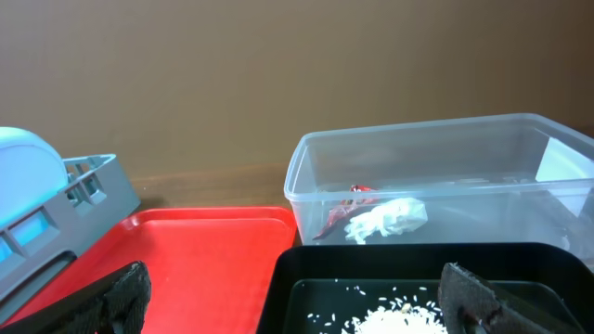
**depth check: pixel <349, 170> vs pixel <345, 227>, which is farther**
pixel <349, 170>

**What is the depth value of pixel <443, 148> in centimeters?**
43.1

**Give the range difference of pixel <61, 54> relative to pixel <349, 193>. [centimeters]**
29.2

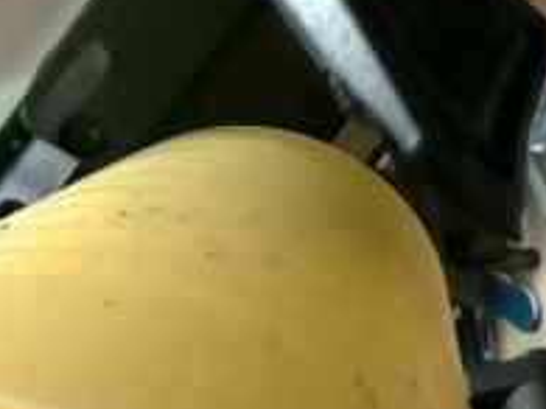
**depth check: pixel <281, 205> vs pixel <519, 29>, which is farther**
pixel <519, 29>

**What is the depth value of pixel <68, 74> in centimeters?**
16.3

